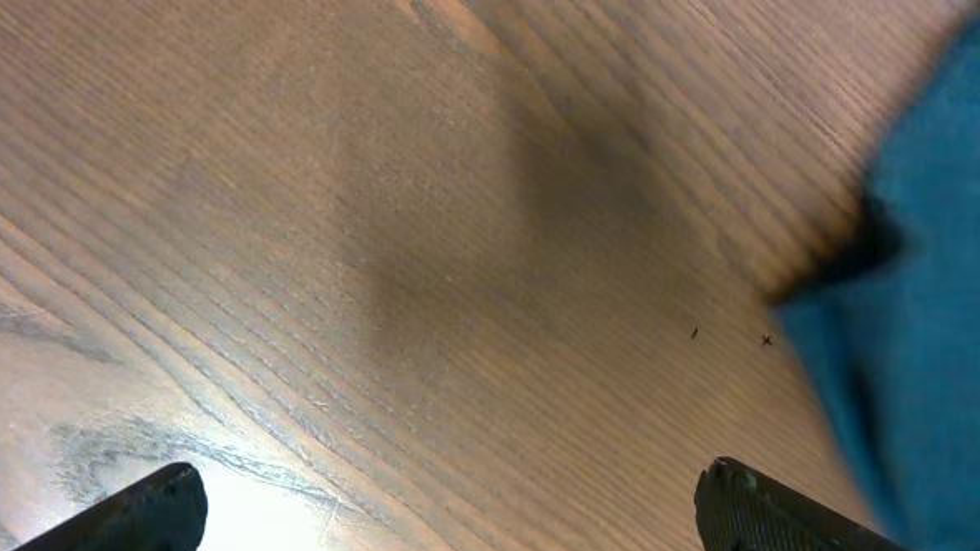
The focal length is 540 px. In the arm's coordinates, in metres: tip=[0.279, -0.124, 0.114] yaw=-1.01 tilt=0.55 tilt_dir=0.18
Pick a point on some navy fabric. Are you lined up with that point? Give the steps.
Navy fabric: pixel (882, 322)
Spot straight below the gripper: (380, 398)
Error right in the picture ≈ 0.249 m
Error up in the picture ≈ 0.034 m
Picture right, in the arm's axes = (cos(yaw), sin(yaw)) = (cos(-1.01), sin(-1.01)) = (0.532, -0.847)
Picture up, in the arm's axes = (-sin(yaw), cos(yaw)) = (0.847, 0.532)
Move = error right · picture right + error up · picture up = 0.249 · (0.532, -0.847) + 0.034 · (0.847, 0.532) = (0.161, -0.193) m
Target = tip + move = (0.279, -0.124) + (0.161, -0.193) = (0.440, -0.317) m
Length of the move = √(0.161² + (-0.193)²) = 0.251 m
Lined up (within 0.02 m)? 0.251 ≥ 0.02, so no
